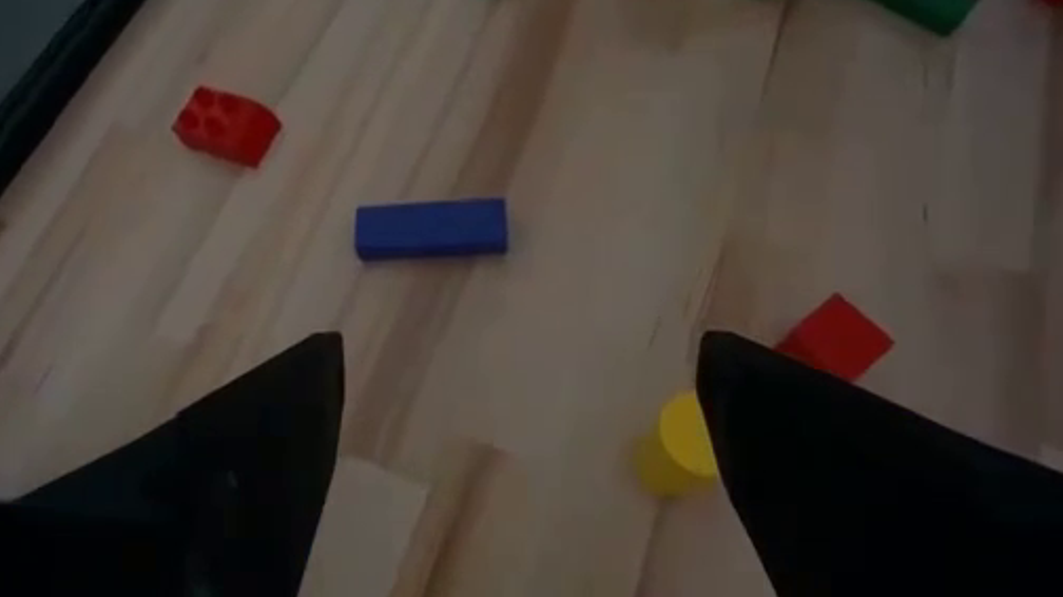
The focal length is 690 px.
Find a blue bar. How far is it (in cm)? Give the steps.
Pixel: (431, 226)
Edge pixels: (354, 234), (508, 225)
Span in the image = √((508 - 354)² + (234 - 225)²) = 154 px
Real span ≈ 7.6 cm
Depth = focal length × real span / span in the image = 690 × 7.6 / 154 = 34.1 cm
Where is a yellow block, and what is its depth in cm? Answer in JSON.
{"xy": [675, 444], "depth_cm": 23.9}
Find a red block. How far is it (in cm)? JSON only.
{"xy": [834, 336], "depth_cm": 27.8}
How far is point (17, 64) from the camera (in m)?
1.625
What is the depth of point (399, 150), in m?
0.376
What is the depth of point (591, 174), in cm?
35.8
